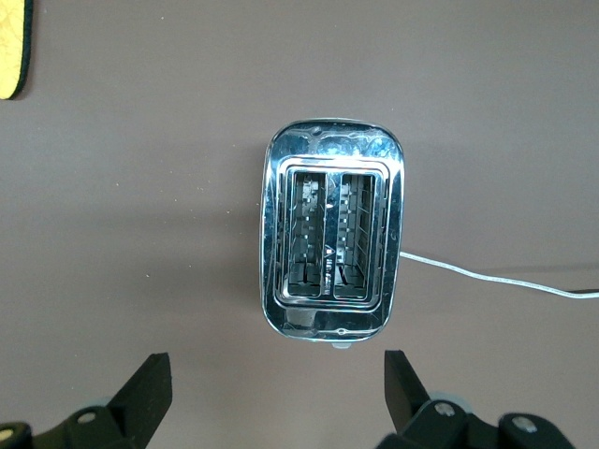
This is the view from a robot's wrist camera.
Give your best guess for how wide the toaster is. Give it in inches.
6

Give me the longest visible dimension of the toaster. Give it in inches.
10

